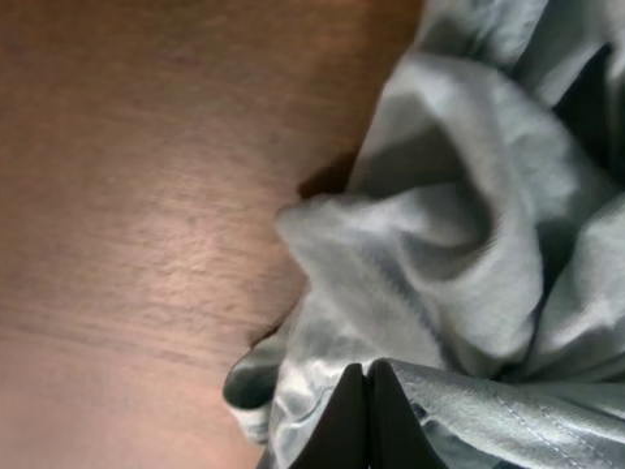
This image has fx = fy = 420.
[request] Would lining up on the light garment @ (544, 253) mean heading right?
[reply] Yes
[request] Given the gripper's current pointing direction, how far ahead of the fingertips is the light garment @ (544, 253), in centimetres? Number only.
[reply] 1.8
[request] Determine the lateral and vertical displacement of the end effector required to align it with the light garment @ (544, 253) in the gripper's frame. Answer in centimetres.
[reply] 4.2 right; 2.4 up
